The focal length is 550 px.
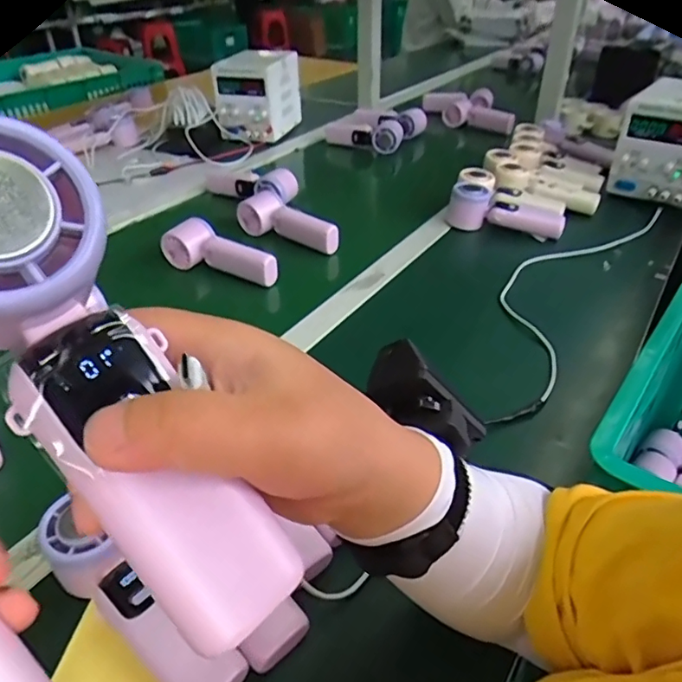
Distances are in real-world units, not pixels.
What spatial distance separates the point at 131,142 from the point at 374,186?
0.54m

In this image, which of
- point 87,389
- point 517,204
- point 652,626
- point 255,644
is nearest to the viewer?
point 87,389

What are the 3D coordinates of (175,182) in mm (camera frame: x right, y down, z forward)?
(-303, -290, 999)

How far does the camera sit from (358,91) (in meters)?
1.42

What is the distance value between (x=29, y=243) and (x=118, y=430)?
2.14 inches

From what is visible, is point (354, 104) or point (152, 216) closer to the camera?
point (152, 216)

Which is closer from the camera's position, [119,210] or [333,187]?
[119,210]

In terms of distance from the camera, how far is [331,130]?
122.7 cm

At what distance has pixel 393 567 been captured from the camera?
0.24 metres

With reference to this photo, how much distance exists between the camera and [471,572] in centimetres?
27.4

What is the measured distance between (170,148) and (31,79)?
103.2 centimetres

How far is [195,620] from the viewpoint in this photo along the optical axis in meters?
0.16

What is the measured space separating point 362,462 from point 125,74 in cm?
189.4

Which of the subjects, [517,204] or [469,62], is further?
[469,62]

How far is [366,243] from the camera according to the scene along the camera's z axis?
4.662ft

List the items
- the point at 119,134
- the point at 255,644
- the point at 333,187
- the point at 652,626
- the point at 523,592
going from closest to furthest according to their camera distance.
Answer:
the point at 652,626, the point at 523,592, the point at 255,644, the point at 119,134, the point at 333,187

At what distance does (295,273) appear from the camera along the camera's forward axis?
2.760 feet

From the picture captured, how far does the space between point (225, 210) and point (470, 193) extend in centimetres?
42.9

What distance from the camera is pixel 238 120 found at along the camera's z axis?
1.17m

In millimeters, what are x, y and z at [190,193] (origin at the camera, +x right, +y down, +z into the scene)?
(-266, -261, 966)

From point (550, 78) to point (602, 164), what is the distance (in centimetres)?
46.7

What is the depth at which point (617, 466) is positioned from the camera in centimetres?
39.3

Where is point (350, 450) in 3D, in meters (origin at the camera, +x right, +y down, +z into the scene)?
(0.003, 0.037, 0.184)
